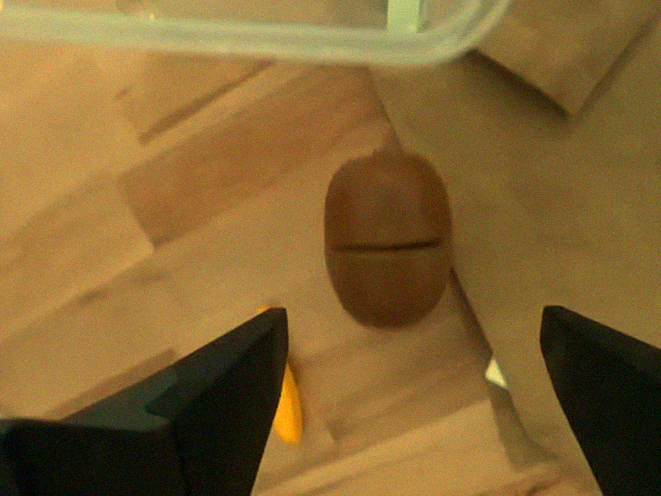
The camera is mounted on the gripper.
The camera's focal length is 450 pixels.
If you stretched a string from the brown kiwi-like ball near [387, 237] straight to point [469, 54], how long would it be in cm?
8.6

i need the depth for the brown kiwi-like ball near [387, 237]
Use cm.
14.9

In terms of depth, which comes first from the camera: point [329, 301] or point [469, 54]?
point [469, 54]

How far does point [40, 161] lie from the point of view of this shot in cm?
22.6

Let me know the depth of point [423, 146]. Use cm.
18.3

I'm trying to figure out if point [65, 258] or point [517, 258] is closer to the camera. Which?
point [517, 258]

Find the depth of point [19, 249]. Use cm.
23.7

